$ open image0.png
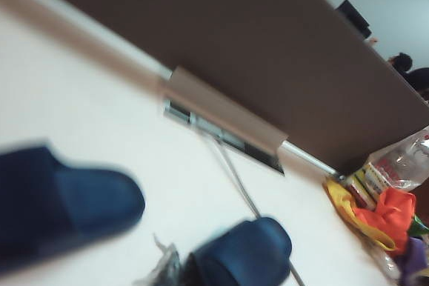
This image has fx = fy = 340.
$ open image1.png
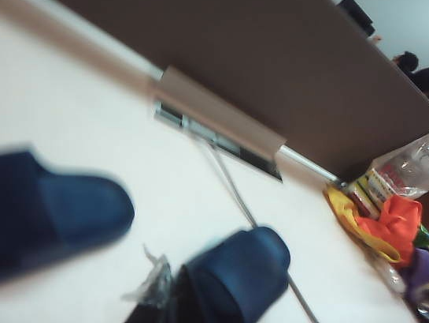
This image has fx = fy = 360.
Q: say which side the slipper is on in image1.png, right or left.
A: Left.
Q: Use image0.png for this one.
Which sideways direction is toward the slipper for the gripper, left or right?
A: Left.
